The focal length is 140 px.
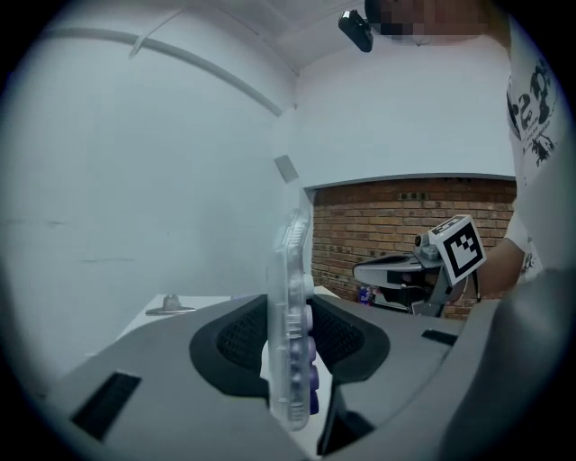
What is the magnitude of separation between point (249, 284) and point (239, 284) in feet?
0.291

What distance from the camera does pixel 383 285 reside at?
0.174 m

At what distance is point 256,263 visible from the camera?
3.424ft

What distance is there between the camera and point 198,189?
69.3 cm

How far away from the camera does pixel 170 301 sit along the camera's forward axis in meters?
0.383

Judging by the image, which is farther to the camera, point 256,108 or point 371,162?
point 256,108

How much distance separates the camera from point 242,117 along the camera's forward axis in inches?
34.77

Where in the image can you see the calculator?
[291,296]

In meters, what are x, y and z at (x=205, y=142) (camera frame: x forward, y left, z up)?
(0.694, 0.527, 0.552)

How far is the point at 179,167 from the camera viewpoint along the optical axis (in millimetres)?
595

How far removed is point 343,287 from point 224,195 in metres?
1.265

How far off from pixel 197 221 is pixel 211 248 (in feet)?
0.595

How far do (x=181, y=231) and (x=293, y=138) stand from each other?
1.203 meters

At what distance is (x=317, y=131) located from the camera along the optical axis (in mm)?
1159

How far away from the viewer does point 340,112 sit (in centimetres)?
101.1

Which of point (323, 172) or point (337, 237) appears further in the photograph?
point (337, 237)

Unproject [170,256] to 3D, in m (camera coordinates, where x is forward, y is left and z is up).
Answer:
(0.578, 0.625, -0.139)

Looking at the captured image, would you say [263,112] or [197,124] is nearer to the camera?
[197,124]
